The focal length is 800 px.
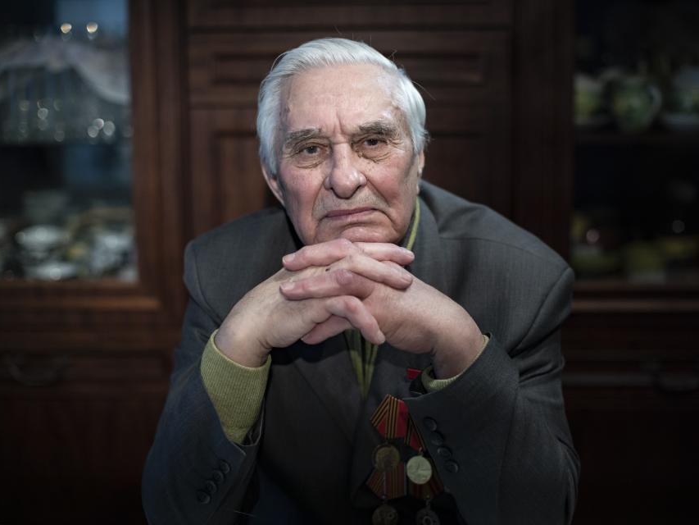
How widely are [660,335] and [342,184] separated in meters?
1.23

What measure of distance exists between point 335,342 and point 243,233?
12.4 inches

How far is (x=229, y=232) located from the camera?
159cm

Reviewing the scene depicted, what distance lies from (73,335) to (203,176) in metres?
0.58

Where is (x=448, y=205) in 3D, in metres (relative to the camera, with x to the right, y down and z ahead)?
(0.20, -0.11, 1.60)

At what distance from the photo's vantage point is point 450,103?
2.10 m

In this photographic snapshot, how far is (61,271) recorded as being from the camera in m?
2.42

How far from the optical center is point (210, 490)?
1253mm

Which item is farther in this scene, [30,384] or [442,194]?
[30,384]

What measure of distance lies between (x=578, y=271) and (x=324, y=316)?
1.25 meters

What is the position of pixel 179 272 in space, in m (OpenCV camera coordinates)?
(-0.47, 0.03, 2.23)

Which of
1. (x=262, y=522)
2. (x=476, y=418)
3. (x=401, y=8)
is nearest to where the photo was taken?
(x=476, y=418)

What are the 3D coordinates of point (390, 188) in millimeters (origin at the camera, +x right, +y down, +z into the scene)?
(70, -127, 1368)

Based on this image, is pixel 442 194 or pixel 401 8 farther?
pixel 401 8

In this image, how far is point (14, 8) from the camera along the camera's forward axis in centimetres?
237

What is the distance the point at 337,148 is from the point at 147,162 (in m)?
0.99

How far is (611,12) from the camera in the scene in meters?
2.28

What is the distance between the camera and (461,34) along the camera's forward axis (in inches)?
81.9

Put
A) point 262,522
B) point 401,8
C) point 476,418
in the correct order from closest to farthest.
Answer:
point 476,418 < point 262,522 < point 401,8

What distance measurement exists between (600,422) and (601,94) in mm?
929

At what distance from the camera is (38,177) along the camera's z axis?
99.3 inches

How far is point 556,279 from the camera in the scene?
4.70 ft

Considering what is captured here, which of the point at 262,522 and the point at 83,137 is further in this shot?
the point at 83,137
